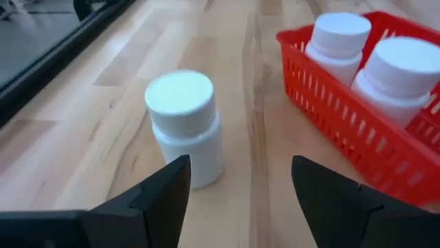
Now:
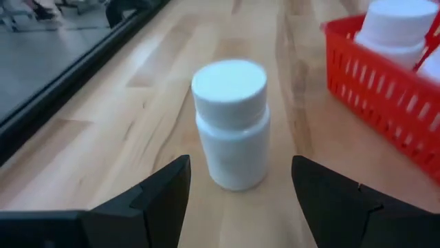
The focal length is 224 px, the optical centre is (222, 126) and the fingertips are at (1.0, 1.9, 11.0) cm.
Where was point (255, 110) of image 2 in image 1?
[203, 120]
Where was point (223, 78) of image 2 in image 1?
[174, 91]
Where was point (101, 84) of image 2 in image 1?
[67, 82]
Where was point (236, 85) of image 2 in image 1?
[186, 98]
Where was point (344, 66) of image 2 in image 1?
[296, 74]
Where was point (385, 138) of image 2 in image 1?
[329, 138]
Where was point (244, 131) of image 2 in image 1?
[196, 137]
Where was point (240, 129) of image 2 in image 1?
[192, 136]
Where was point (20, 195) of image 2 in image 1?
out of view
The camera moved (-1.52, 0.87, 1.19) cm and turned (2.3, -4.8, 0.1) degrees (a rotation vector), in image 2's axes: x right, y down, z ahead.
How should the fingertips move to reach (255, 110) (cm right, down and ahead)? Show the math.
In image 1: (203, 120)
Lens distortion: small
Without the rotation = (203, 120) rotated by (-2.3, 4.8, -0.1) degrees = (222, 129)
Shift in x = 222 - 255 = -33 px
Pixels from centre = 222 - 222 = 0 px
Depth = (focal length × move right - pixels from centre × move ahead) / shift = (224 × (-1.52) - 0 × 1.19) / (-33) = (-340.48 - 0) / (-33) = -340.48 / (-33) = 10.3 cm
Right of the camera = (x - centre x) × depth / focal length = (255 - 222) × 10.3 / 224 = 1.5 cm
Down from the camera = (y - centre y) × depth / focal length = (110 - 126) × 10.3 / 224 = -0.7 cm
From the fingertips = (right, down, depth) - fingertips = (1.5, -0.7, 10.3) - (1.0, 1.9, 11.0) = (0.5, -2.6, -0.7) cm
Between the fingers? no
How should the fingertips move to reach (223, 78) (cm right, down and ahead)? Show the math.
In image 1: (174, 91)
Lens distortion: small
Without the rotation = (174, 91) rotated by (-2.3, 4.8, -0.1) degrees = (193, 101)
Shift in x = 193 - 223 = -30 px
Pixels from centre = 193 - 222 = -29 px
Depth = (focal length × move right - pixels from centre × move ahead) / shift = (224 × (-1.52) - (-29) × 1.19) / (-30) = (-340.48 - (-34.51)) / (-30) = -305.97 / (-30) = 10.2 cm
Right of the camera = (x - centre x) × depth / focal length = (223 - 222) × 10.2 / 224 = 0.0 cm
Down from the camera = (y - centre y) × depth / focal length = (78 - 126) × 10.2 / 224 = -2.2 cm
From the fingertips = (right, down, depth) - fingertips = (0.0, -2.2, 10.2) - (1.0, 1.9, 11.0) = (-1.0, -4.1, -0.8) cm
Between the fingers? no
